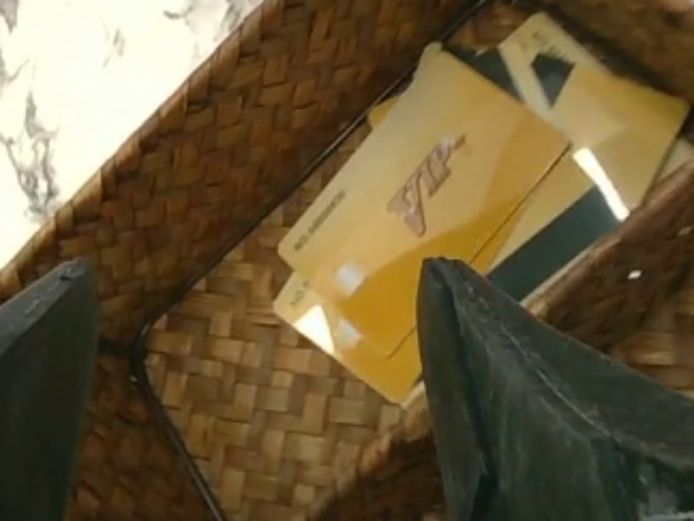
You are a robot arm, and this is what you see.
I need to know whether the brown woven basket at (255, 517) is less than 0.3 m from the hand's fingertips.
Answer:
yes
